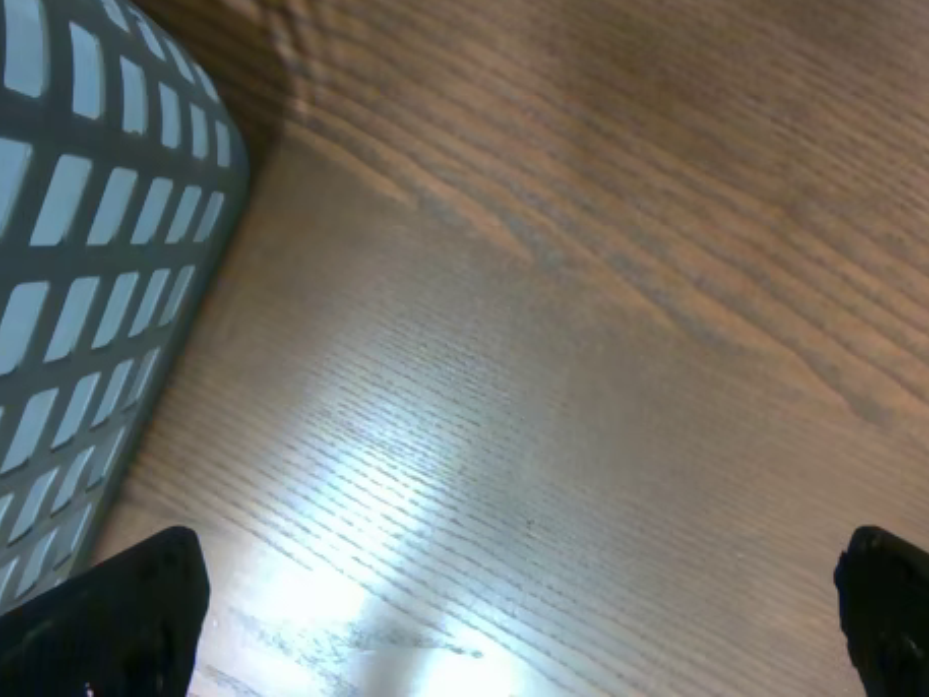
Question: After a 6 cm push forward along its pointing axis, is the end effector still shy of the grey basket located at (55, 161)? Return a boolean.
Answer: True

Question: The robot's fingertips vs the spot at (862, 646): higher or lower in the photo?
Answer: Higher

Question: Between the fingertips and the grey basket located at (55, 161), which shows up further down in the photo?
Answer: The fingertips

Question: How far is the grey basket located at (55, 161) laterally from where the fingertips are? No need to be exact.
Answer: 11 cm to the left

